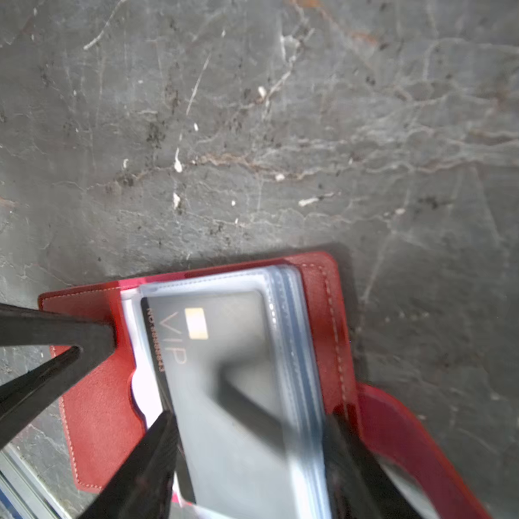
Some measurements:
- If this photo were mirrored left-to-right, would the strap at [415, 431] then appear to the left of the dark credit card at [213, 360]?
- yes
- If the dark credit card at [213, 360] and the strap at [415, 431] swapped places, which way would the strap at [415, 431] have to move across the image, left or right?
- left
